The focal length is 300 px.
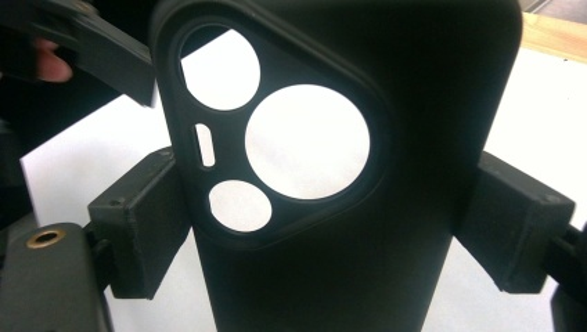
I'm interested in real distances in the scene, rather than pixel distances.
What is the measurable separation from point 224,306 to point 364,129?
236 mm

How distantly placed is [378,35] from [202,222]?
6.3 cm

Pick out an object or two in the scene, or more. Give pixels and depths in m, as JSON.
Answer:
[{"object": "case", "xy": [346, 277], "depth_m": 0.086}]

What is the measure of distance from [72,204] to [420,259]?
1.192 feet

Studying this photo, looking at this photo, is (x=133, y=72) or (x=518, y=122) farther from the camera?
(x=518, y=122)

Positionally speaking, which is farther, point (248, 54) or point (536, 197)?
point (248, 54)

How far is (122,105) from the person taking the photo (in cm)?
41.6

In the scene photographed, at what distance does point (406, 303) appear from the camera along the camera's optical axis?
9.3cm

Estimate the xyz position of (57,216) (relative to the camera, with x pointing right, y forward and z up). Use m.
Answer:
(-0.249, 0.316, -0.054)

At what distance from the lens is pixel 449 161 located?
0.072m

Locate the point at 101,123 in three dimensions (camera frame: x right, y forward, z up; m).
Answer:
(-0.257, 0.402, 0.056)

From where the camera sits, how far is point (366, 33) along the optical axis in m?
0.063

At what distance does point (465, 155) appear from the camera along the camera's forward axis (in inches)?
2.83

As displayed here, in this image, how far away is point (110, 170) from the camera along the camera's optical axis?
1.119 feet

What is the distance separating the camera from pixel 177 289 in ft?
0.778

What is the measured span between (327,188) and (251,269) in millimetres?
183

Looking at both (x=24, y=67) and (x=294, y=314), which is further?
(x=24, y=67)

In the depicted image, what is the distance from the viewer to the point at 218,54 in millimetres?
441
